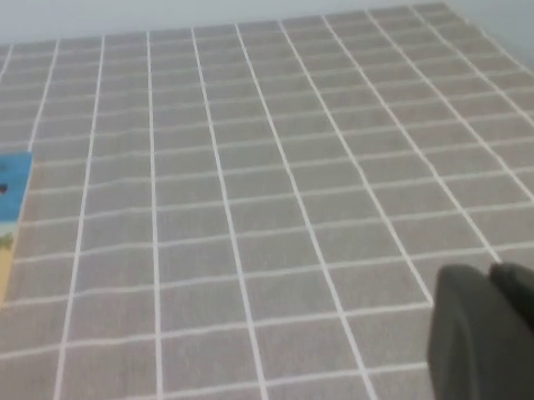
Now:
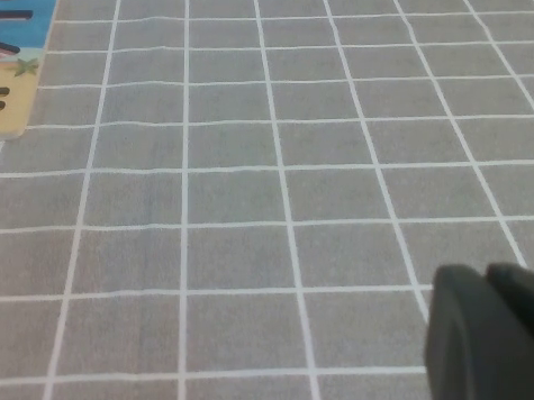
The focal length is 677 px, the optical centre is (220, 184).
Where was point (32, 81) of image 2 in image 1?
[7, 256]
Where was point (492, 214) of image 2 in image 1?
hidden
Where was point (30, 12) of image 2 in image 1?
[5, 186]
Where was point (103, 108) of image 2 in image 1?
[77, 277]
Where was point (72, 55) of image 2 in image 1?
[45, 225]
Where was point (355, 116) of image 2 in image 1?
[317, 263]
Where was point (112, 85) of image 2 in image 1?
[85, 253]
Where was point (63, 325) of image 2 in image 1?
out of view
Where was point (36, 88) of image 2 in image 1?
[11, 262]
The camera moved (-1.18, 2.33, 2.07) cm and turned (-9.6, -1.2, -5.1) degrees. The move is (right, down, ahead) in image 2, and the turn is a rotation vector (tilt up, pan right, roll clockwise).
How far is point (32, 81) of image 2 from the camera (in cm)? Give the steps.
Same point in image 1: (7, 256)
Lens distortion: small
Without the rotation = (7, 256) rotated by (9.6, 1.2, 5.1) degrees = (22, 124)
Disparity in y = 124 - 81 = 43 px
Pixels from centre = 124 - 184 = -60 px
Depth = (focal length * move down - pixels from centre * move ahead) / disparity = (677 * 2.33 - (-60) * 2.07) / 43 = (1577.41 - (-124.2)) / 43 = 1701.61 / 43 = 39.6 cm
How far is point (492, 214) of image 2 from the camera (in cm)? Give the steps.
Same point in image 1: hidden, so can't triangulate
Estimated depth ≈ 31.8 cm
